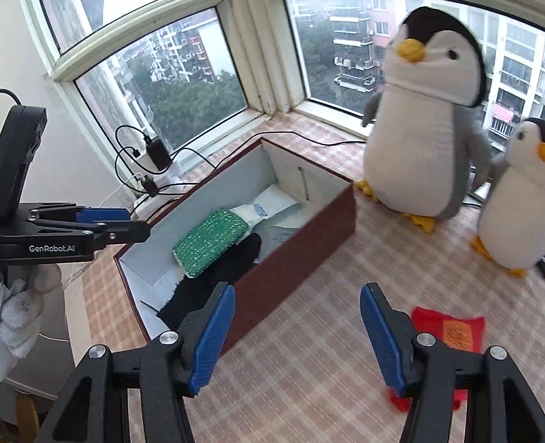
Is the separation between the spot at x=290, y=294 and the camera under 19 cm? No.
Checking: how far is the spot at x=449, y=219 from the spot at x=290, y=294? About 27.2 cm.
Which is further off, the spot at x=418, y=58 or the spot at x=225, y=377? The spot at x=225, y=377.
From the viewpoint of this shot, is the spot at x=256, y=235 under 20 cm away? No.
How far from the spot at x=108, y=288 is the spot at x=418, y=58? About 62.9 cm.
